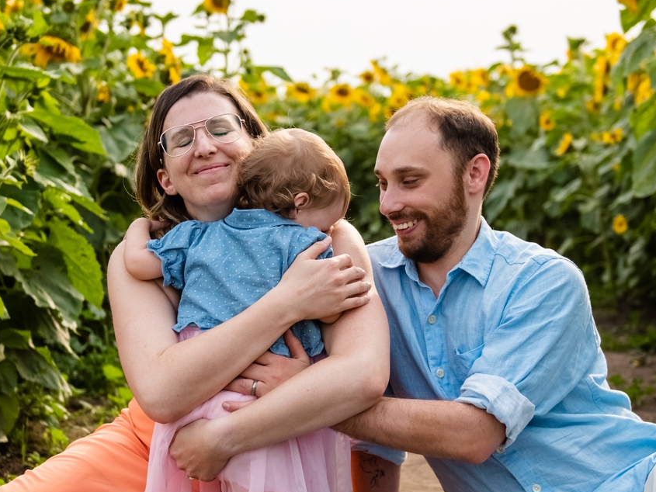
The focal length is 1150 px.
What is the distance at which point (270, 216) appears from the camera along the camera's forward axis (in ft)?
8.90

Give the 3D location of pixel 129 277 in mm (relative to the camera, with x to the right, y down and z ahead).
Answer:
(-482, 76, 2789)

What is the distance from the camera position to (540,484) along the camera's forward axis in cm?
265

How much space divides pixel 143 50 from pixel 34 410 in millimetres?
1952

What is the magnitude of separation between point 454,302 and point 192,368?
2.23 feet

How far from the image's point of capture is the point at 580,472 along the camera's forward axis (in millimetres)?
2658

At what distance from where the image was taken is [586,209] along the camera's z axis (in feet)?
22.5

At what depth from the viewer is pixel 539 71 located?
749 centimetres

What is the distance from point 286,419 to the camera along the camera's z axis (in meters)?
2.49

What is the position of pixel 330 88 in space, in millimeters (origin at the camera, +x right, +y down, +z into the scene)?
(18, -1234, 9076)

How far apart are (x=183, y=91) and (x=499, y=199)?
5204mm

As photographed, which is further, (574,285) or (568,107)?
(568,107)

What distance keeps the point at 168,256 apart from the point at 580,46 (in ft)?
17.4

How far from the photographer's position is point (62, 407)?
15.0ft

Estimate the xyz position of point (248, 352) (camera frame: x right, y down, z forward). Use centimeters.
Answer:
(-18, 24, 255)

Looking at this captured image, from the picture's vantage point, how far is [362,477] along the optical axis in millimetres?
3027

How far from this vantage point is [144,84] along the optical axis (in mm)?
5261

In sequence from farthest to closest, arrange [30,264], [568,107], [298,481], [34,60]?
[568,107] → [34,60] → [30,264] → [298,481]

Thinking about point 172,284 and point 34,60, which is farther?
point 34,60

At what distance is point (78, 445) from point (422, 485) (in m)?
1.68

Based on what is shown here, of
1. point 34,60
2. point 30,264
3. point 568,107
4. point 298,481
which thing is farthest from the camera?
point 568,107

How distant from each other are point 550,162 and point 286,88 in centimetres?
246
